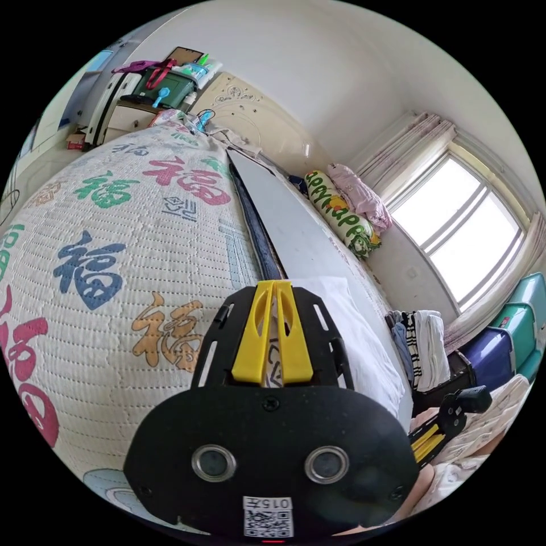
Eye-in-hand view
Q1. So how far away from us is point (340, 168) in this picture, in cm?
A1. 169.8

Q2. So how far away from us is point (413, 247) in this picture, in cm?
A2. 154.2

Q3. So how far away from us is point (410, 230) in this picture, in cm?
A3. 180.3

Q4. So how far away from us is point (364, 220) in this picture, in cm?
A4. 148.2

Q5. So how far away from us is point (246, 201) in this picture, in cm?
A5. 47.9

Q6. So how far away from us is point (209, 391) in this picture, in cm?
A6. 4.9

